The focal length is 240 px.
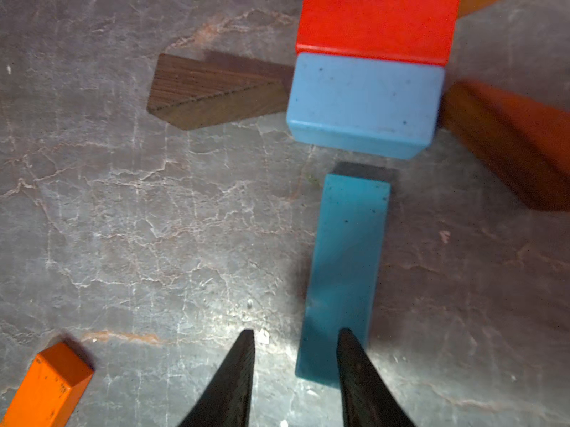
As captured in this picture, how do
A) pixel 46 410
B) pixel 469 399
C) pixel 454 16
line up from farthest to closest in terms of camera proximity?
pixel 46 410 → pixel 469 399 → pixel 454 16

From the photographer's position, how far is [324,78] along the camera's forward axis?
9.6 cm

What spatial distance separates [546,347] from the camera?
4.12 inches

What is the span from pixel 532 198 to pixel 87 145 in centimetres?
23.9

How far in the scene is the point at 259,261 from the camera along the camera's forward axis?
13.1cm

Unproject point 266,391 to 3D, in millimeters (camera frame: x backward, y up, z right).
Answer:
(-130, -89, -10)

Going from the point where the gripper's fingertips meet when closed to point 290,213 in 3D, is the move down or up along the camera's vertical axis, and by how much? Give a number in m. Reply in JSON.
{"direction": "up", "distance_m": 0.049}

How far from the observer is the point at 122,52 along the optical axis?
14.8 cm

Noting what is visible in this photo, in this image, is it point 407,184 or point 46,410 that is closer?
point 407,184

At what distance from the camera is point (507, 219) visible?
0.108 metres

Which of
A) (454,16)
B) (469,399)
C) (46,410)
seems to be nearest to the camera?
(454,16)

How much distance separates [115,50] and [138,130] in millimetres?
50

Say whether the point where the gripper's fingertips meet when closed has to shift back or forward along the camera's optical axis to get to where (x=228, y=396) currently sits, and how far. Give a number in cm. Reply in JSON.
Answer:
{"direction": "back", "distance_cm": 3.1}

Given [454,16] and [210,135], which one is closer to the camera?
[454,16]

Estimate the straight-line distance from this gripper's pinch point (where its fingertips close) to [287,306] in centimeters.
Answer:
3.2

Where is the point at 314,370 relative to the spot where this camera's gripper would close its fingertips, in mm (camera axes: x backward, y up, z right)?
(-14, -18, 10)

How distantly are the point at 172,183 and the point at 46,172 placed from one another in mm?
91

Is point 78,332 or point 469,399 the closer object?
point 469,399

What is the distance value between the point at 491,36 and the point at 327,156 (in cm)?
9.3

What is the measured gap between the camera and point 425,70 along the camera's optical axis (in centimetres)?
8.8

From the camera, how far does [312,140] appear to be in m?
0.115

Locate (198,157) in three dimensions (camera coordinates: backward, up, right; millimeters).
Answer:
(-138, 30, -49)

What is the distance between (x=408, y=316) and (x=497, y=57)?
0.402 ft

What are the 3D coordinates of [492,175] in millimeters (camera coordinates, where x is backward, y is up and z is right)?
(-109, 17, 98)

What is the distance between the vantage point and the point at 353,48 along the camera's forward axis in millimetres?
93

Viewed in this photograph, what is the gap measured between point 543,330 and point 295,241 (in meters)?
0.119

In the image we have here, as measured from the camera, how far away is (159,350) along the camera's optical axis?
0.143 meters
